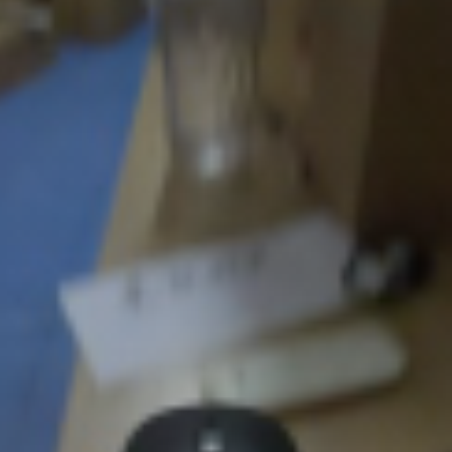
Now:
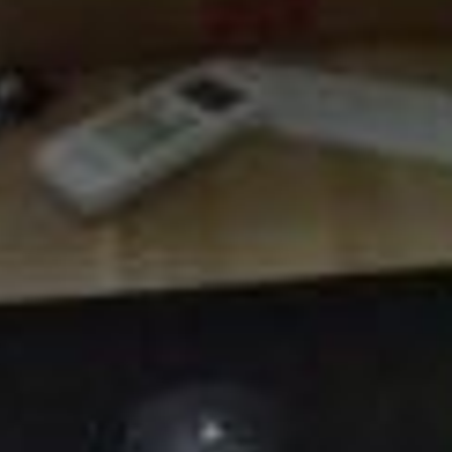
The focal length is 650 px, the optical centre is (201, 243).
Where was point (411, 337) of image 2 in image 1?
out of view
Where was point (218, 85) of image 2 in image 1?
out of view
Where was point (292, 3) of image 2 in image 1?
out of view
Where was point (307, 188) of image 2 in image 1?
out of view
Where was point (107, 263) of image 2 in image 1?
out of view
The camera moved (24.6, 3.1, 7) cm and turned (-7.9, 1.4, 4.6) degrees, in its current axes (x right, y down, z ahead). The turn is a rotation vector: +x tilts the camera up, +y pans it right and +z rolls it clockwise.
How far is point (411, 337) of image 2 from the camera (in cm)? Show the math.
In image 1: out of view, so can't triangulate
Depth by eye: about 24.1 cm
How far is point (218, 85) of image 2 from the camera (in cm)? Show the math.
In image 1: out of view, so can't triangulate
Depth by eye: about 36.3 cm
